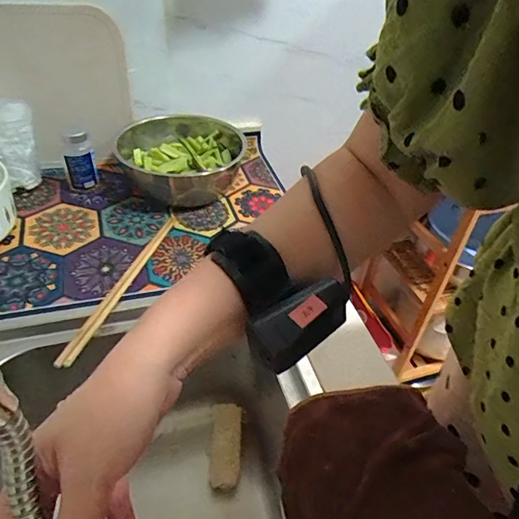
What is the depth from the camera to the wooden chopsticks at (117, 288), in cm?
57.4
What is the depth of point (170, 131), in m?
0.719
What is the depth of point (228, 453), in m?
0.593
